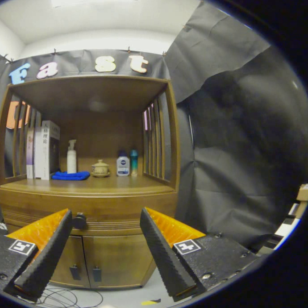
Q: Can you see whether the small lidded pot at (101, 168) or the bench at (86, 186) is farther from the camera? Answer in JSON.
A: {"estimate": "small lidded pot"}
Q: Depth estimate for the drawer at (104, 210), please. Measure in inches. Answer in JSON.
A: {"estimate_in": 12.7}
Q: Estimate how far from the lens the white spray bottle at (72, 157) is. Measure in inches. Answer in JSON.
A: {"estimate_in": 22.5}
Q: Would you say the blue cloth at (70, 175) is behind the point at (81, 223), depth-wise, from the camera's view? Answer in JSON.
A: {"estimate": true}
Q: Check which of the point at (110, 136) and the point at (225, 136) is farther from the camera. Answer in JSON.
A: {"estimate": "point at (225, 136)"}
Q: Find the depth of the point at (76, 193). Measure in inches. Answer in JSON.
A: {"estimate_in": 12.5}
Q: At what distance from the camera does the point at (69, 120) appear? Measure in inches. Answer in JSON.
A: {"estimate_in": 23.8}
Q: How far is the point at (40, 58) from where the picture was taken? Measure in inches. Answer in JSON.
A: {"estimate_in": 31.0}
